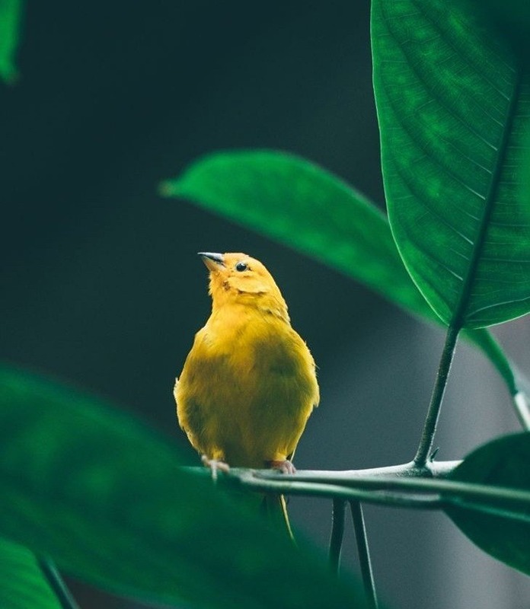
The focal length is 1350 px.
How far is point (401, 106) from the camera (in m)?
0.471
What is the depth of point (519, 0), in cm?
35.9
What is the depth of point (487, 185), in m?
0.482
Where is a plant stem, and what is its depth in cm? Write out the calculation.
Pixel: (436, 397)
Edges: (419, 466), (454, 327)
Size in pixels = √((454 − 419)² + (466 − 327)²) = 143 px
Physical size ≈ 5.1 cm
Distance = focal length × physical size / size in pixels = 1350 × 5.1 / 143 = 48.1 cm
